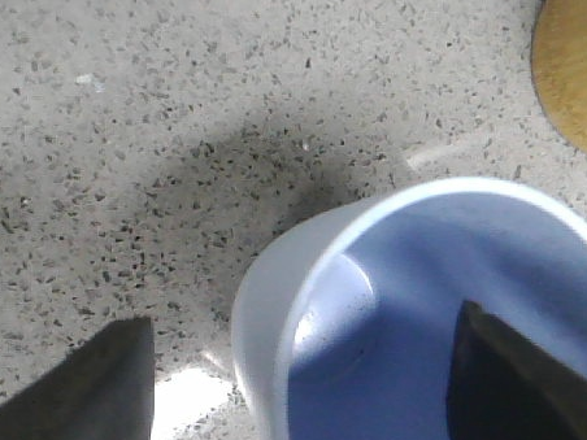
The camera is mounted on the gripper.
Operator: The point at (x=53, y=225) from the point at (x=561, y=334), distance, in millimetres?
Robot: 145 mm
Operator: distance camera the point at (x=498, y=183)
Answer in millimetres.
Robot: 120 mm
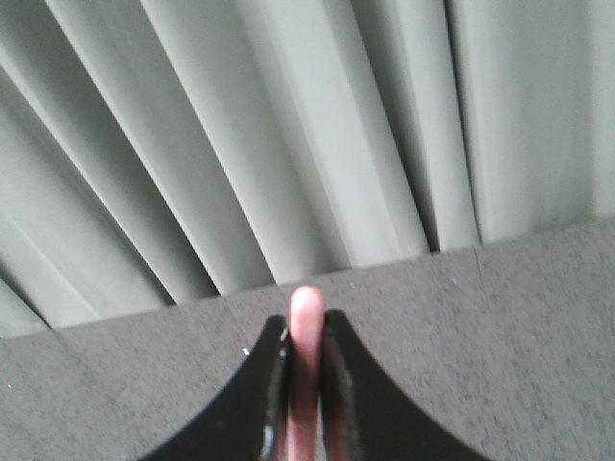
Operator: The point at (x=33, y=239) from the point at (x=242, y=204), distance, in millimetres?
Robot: 272 mm
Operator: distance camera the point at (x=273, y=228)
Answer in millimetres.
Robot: 538 mm
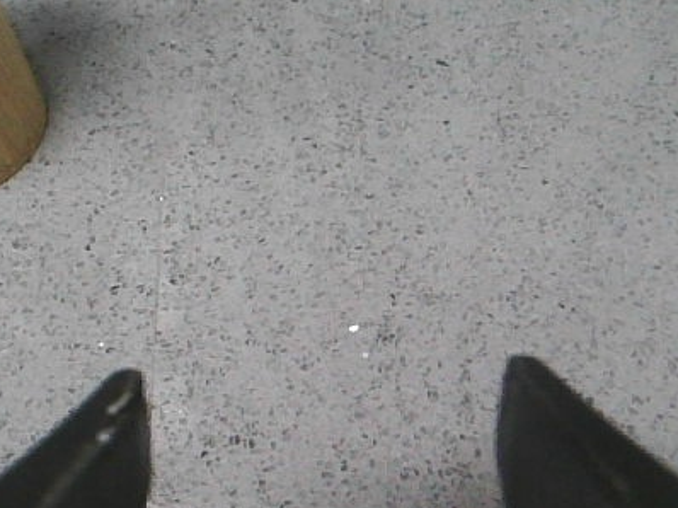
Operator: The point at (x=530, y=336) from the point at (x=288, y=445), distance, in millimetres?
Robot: 93 mm
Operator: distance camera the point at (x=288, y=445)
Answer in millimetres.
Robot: 284 mm
